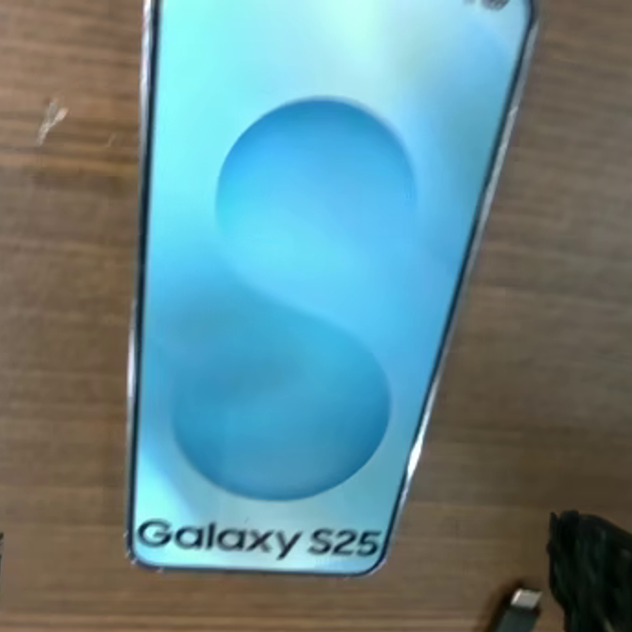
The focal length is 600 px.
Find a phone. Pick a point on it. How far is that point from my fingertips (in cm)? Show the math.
Where the fingertips would meet: at (279, 543), depth: about 9.5 cm
Phone: at (331, 103), depth: about 11.3 cm
Ahead = object depth - fingertip depth = 11.3 - 9.5 = 1.8 cm
Right of the fingertips: about 1.0 cm
Down from the fingertips: about -7.7 cm
Distance = sqrt(ahead^2 + right^2 + down^2) = sqrt(1.8^2 + 1.0^2 + (-7.7)^2) = 8.0 cm
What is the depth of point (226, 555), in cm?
15.7
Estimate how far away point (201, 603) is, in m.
0.174
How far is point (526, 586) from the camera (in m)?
0.188
